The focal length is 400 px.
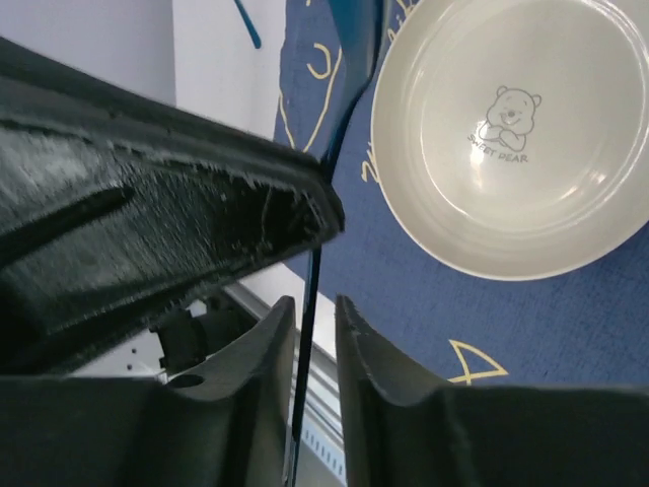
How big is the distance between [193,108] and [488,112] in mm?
493

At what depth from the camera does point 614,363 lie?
23.7 centimetres

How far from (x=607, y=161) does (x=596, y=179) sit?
1.0 centimetres

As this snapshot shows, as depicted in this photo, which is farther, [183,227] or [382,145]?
[382,145]

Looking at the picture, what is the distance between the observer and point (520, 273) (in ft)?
0.81

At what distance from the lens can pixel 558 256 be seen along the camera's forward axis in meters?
0.23

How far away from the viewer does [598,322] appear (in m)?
0.24

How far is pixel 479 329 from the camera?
0.30 meters

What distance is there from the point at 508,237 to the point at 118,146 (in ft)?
0.84

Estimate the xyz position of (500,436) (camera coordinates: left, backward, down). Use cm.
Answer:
(-1.4, -3.1, 1.5)

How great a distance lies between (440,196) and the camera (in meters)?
0.30

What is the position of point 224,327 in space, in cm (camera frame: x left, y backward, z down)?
(14.9, -59.2, 11.9)

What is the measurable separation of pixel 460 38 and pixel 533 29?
4.8 cm

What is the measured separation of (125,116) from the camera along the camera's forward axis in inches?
2.41

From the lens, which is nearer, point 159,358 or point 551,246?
point 551,246

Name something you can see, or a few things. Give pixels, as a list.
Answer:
- slim utensil [357, 42]

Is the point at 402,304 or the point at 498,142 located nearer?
the point at 498,142

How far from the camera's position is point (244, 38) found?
18.80 inches
